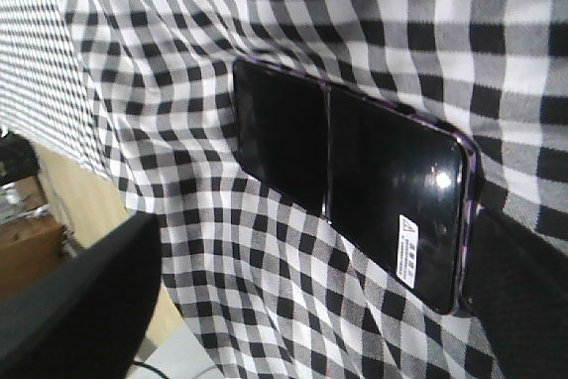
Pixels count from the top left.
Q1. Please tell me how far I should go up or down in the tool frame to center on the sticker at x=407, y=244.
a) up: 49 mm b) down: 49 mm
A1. b

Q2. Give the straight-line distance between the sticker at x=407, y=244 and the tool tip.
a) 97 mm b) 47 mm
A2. a

